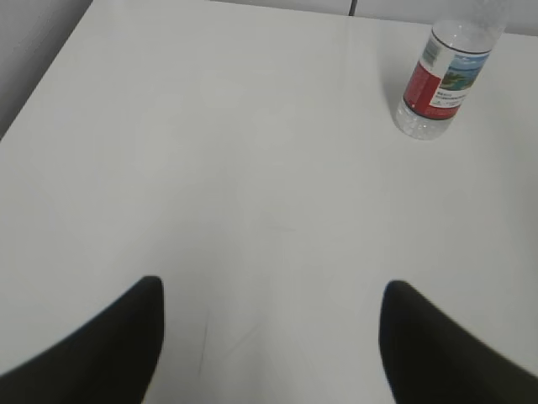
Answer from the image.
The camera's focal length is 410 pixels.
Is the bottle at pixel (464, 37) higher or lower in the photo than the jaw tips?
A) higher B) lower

A

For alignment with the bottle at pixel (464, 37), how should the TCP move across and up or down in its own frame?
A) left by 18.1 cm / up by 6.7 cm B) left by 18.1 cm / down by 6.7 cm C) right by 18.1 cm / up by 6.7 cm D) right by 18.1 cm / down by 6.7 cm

C

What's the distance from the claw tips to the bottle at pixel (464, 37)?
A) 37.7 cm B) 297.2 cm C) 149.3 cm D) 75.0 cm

A

